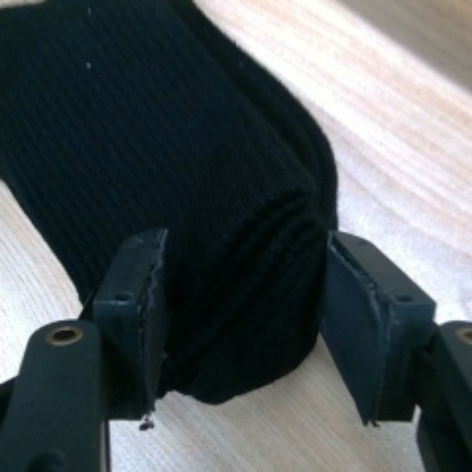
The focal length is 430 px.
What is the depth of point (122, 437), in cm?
13.0
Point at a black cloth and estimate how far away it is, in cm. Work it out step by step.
Pixel: (138, 132)
Endpoints: (35, 227), (249, 60)
Span in the image = √((249 - 35)² + (227 - 60)²) = 271 px
Physical span ≈ 8.4 cm
Depth = focal length × physical span / span in the image = 430 × 8.4 / 271 = 13.3 cm
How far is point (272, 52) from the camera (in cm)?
14.6
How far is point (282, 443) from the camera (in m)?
0.12
